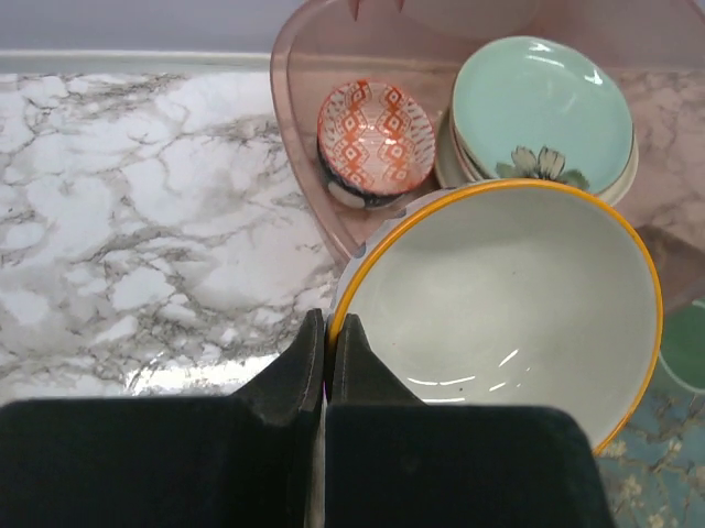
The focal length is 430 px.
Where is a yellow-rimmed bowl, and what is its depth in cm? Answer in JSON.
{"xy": [510, 292], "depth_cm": 17.1}
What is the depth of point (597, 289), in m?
0.158
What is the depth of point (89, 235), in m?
0.427
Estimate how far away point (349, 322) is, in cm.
13.0
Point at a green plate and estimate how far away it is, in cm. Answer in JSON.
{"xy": [540, 112], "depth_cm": 45.5}
